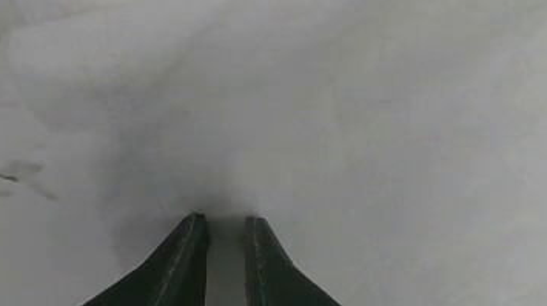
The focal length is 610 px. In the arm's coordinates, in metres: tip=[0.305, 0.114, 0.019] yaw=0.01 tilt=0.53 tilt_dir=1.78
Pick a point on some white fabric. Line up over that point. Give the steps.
White fabric: at (413, 20)
Going straight down, the gripper lands at: (225, 220)
Error right in the image ~ 0.042 m
Error up in the image ~ 0.052 m
Image right, in the arm's axes = (cos(yaw), sin(yaw)) = (cos(0.01), sin(0.01)) = (1.000, 0.010)
Image up, in the arm's axes = (-sin(yaw), cos(yaw)) = (-0.010, 1.000)
Move = error right * image right + error up * image up = 0.042 * (1.000, 0.010) + 0.052 * (-0.010, 1.000) = (0.041, 0.052) m
New position = tip + move = (0.305, 0.114) + (0.041, 0.052) = (0.346, 0.166) m
Length of the move = sqrt(0.041**2 + 0.052**2) = 0.066 m
Lined up to begin with (within 0.02 m)? 0.066 >= 0.02, so no
